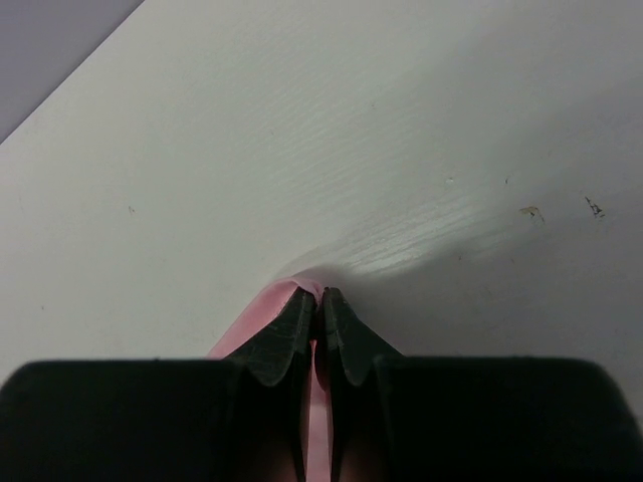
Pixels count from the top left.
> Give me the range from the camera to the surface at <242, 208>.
16.7 cm
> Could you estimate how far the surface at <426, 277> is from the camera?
13.4 cm
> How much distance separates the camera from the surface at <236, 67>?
16.7 cm
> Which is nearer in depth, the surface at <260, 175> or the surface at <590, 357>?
the surface at <590, 357>
